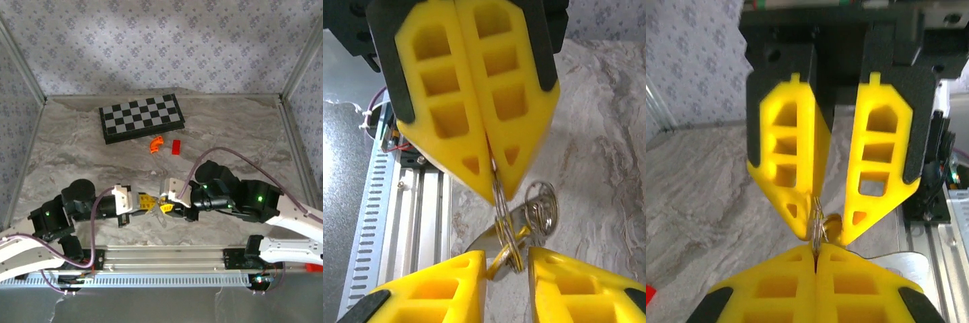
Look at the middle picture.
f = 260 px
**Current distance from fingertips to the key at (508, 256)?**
0.3 centimetres

